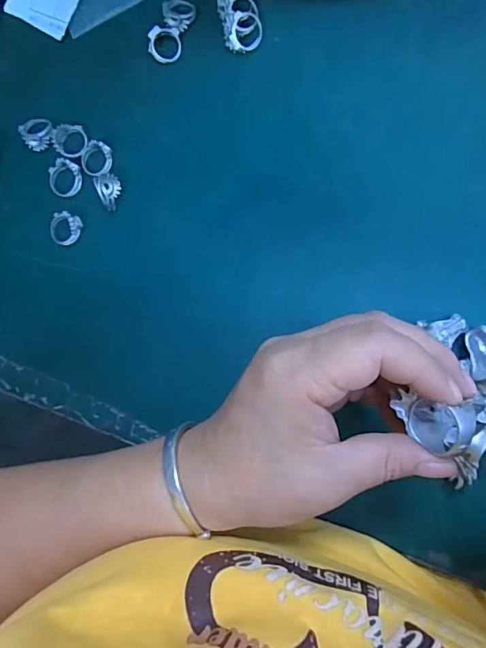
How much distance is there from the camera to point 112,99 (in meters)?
0.318

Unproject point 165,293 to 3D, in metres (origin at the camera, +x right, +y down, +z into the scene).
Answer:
(-0.049, -0.020, 0.300)

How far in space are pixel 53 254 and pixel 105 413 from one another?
0.362 feet

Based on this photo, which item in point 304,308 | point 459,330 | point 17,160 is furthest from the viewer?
point 17,160

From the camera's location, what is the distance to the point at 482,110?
0.285 metres

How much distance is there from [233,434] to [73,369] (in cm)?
16.0

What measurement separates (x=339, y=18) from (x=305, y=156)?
9.2 cm

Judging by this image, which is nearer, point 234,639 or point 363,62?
point 234,639

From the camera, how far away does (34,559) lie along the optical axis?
20.8cm

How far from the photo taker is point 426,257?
0.923 feet

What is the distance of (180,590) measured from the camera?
169mm

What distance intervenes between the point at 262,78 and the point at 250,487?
9.92 inches

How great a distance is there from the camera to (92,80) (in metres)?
0.321

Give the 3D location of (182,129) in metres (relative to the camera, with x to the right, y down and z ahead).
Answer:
(-0.040, -0.127, 0.309)

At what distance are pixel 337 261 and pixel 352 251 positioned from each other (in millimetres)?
11

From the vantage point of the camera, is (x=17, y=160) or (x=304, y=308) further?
(x=17, y=160)

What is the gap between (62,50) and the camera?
32.3 centimetres

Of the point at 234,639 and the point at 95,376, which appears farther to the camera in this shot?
the point at 95,376

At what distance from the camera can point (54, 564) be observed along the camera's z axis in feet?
0.678

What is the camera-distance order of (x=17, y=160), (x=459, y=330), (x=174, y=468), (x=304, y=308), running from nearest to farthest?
(x=174, y=468) < (x=459, y=330) < (x=304, y=308) < (x=17, y=160)

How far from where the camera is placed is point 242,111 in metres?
0.303

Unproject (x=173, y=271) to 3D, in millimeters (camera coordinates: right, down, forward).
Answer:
(-44, -33, 300)

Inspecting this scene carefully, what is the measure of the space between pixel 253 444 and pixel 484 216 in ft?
0.657
